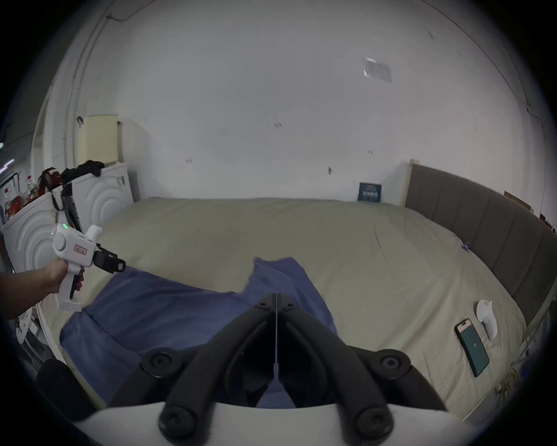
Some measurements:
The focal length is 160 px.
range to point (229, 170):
1033 millimetres
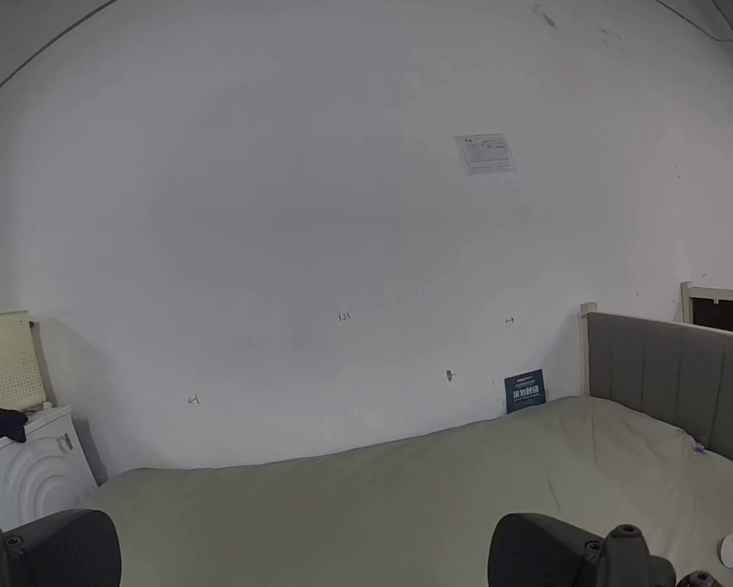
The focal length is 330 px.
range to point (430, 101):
1192 millimetres
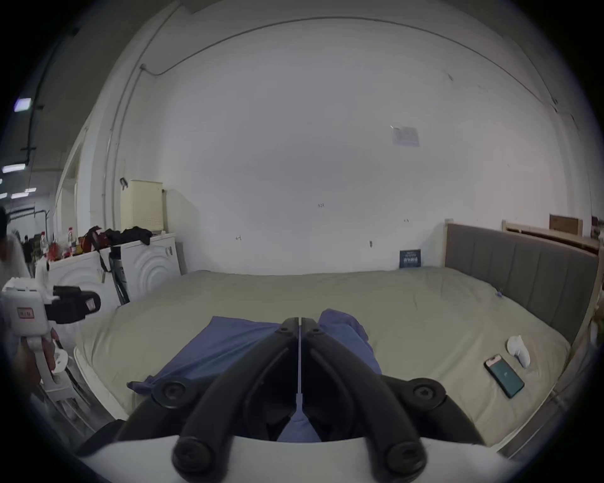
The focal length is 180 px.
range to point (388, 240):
1169 millimetres
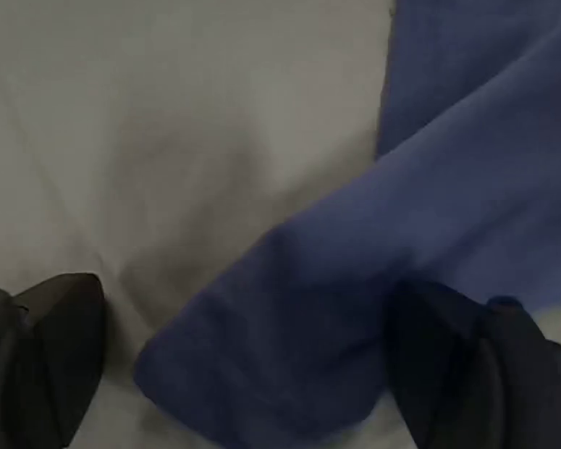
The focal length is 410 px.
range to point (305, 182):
124 millimetres
